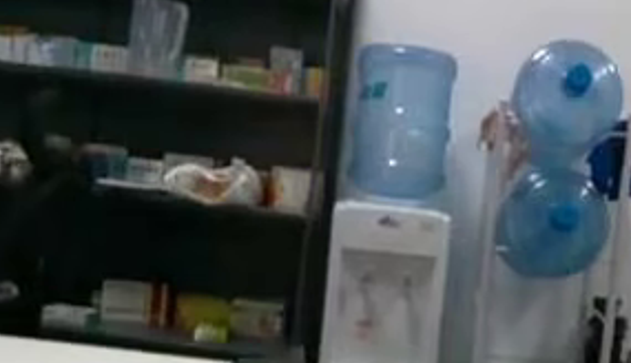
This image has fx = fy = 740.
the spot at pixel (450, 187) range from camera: 84 in
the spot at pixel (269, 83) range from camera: 81 in
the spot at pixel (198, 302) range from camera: 84 in
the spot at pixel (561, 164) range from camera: 71 in
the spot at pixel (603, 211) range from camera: 65 in
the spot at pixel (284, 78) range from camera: 80 in
